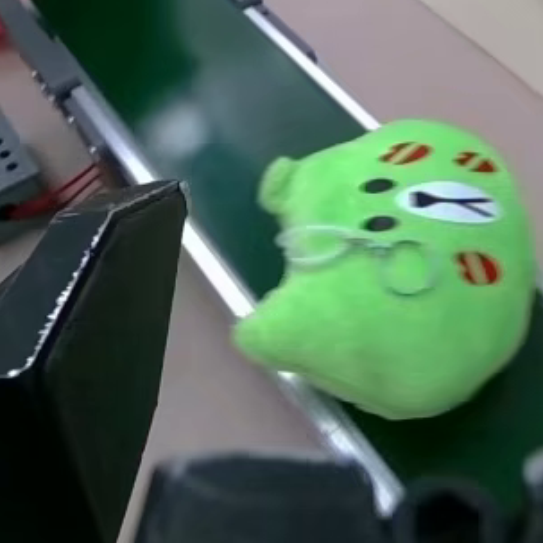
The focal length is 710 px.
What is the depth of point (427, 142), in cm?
25.8
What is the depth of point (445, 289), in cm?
21.6
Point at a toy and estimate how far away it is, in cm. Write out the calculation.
Pixel: (402, 301)
Opposite edges: (284, 247), (533, 292)
Size in the image = sqrt((533 - 284)^2 + (292 - 247)^2) = 253 px
Physical size ≈ 8.3 cm
Depth = focal length * physical size / size in the image = 710 * 8.3 / 253 = 23.3 cm
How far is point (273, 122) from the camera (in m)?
0.312
